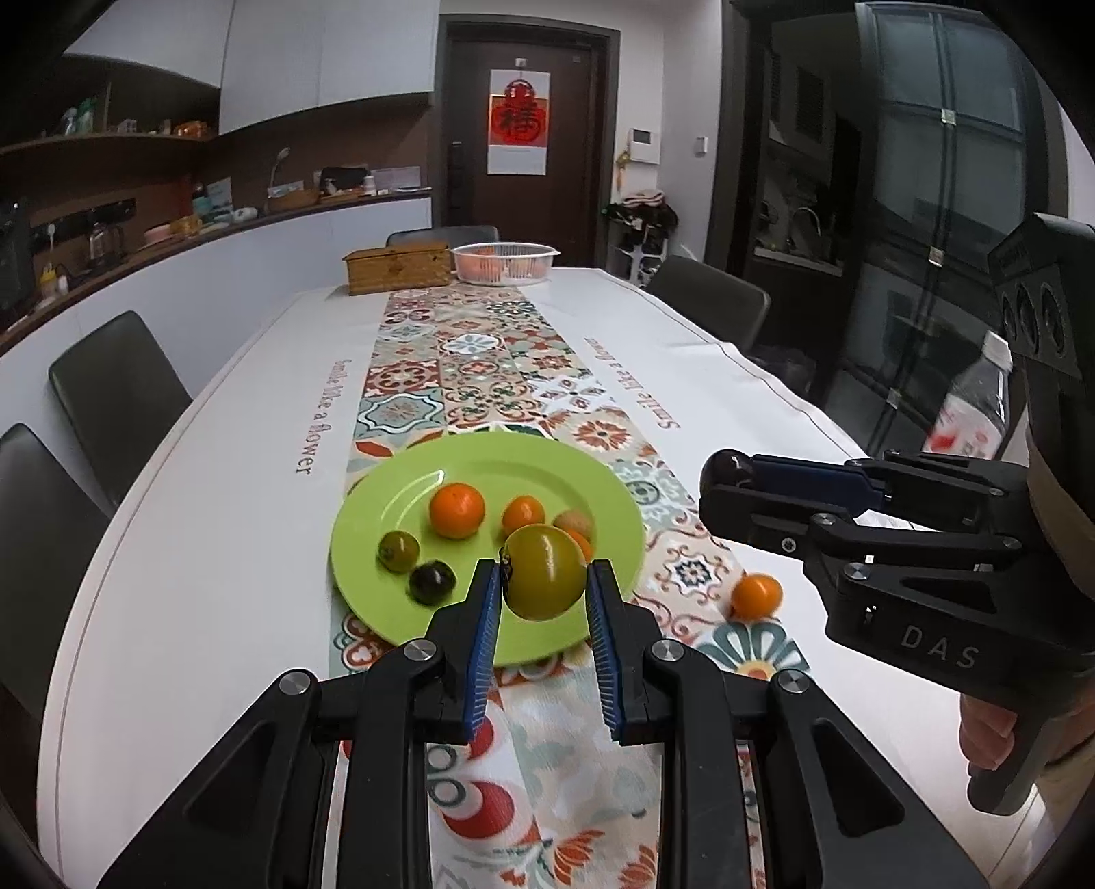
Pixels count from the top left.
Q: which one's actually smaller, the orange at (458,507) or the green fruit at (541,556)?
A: The green fruit.
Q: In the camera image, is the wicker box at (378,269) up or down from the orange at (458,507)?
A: Up.
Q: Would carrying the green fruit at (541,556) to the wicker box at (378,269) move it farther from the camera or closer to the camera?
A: Farther.
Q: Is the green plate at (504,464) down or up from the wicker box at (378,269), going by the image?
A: Down.
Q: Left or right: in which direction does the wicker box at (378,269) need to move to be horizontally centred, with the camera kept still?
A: Right.
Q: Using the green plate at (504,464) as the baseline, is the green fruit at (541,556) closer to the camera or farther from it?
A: Closer.
